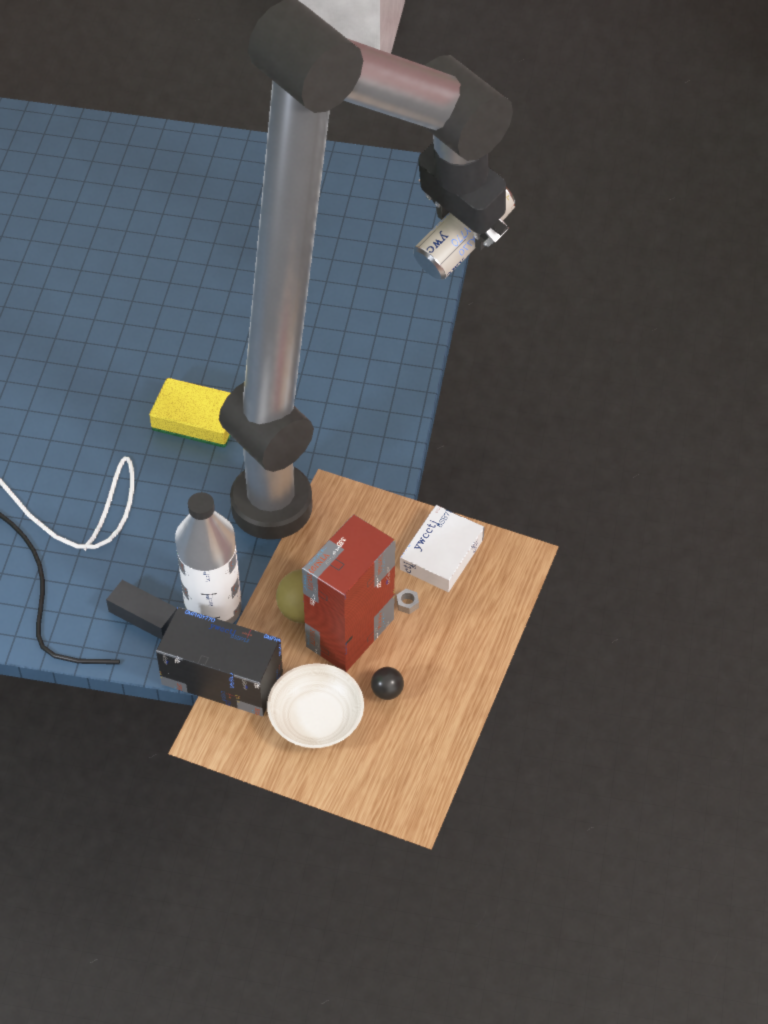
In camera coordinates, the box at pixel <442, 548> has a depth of 237 cm.
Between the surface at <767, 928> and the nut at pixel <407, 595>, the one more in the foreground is the nut at pixel <407, 595>.
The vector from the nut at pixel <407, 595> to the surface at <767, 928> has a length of 83 cm.
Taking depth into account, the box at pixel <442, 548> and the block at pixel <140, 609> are 38 cm apart.
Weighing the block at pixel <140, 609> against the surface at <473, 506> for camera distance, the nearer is the block at pixel <140, 609>.
